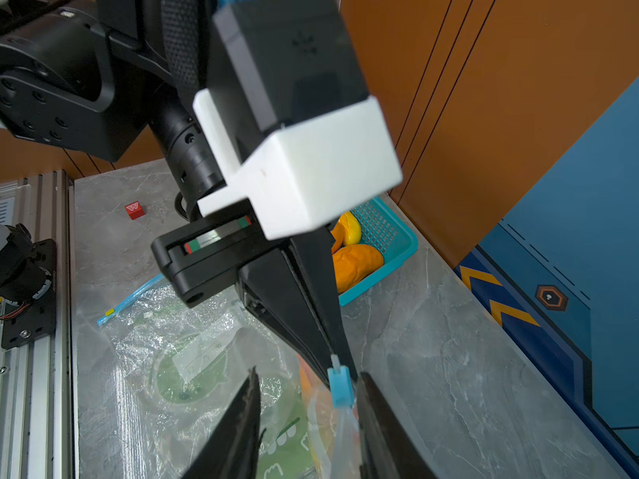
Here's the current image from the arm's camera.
In this image, the depth of the point at [139, 315] is roughly 47.7 cm.
The depth at the point at [485, 343] is 52.6 cm.
Between the point at [413, 297] and the point at [125, 36], the nearer to the camera turns out to be the point at [125, 36].
In this photo, of the point at [235, 420] and the point at [626, 346], the one closer to the camera is the point at [235, 420].
